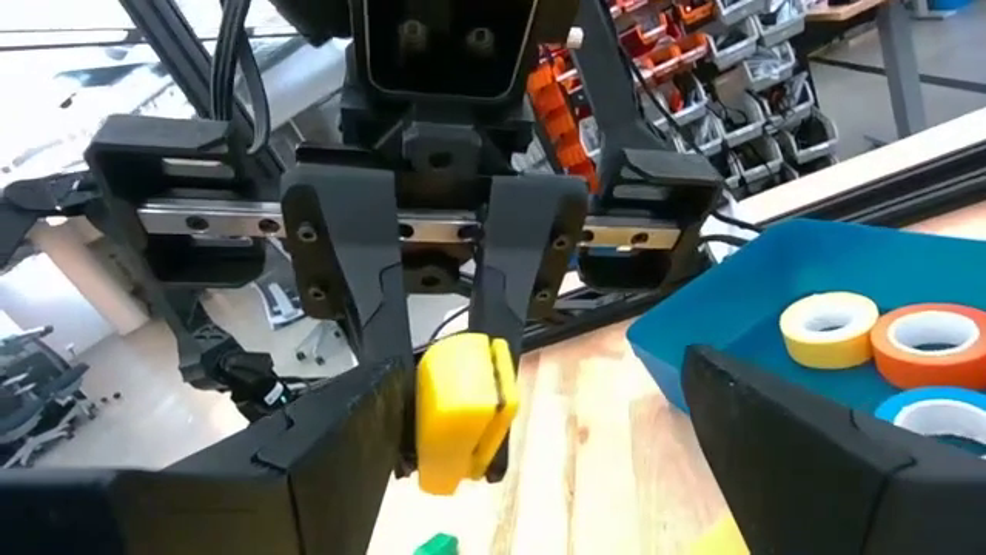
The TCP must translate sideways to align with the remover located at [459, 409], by 1.7 cm to the left.
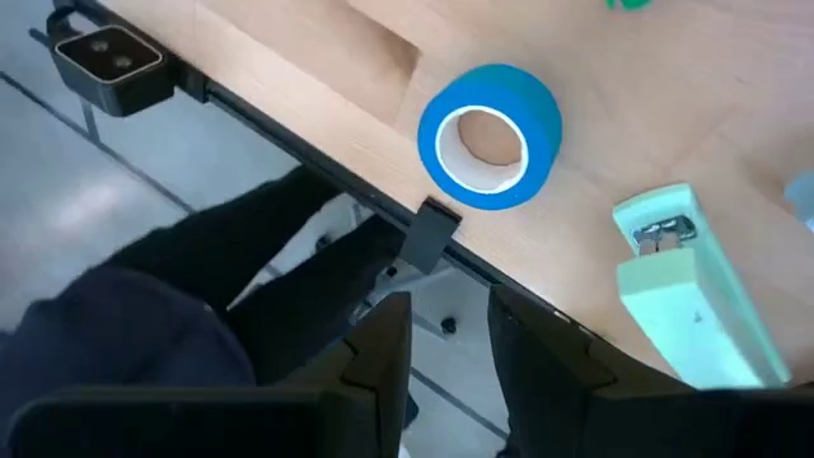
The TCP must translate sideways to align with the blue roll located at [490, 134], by 3.0 cm to the right.
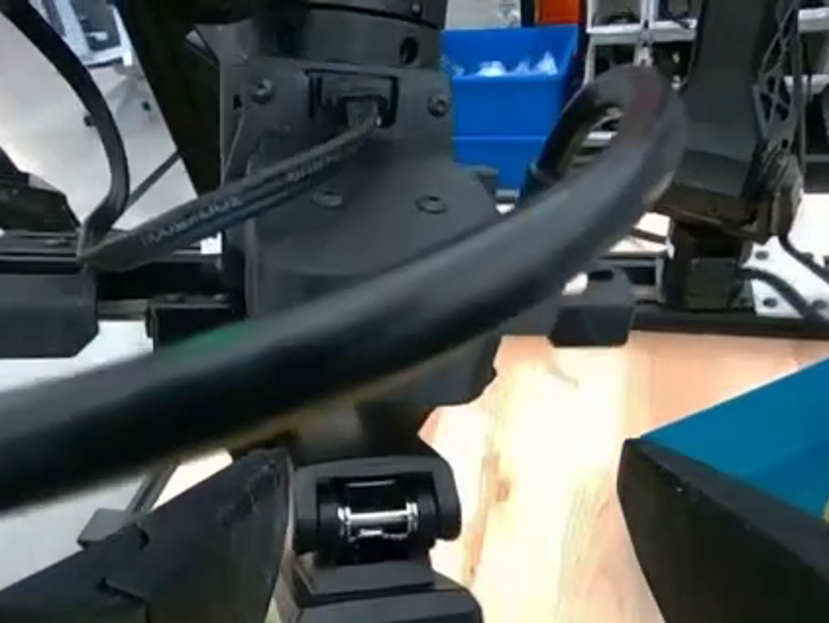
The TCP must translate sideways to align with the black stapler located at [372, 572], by 1.4 cm to the left.
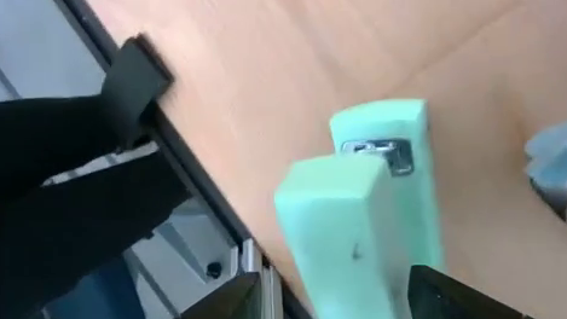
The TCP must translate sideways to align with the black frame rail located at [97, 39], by 10.7 cm to the left.
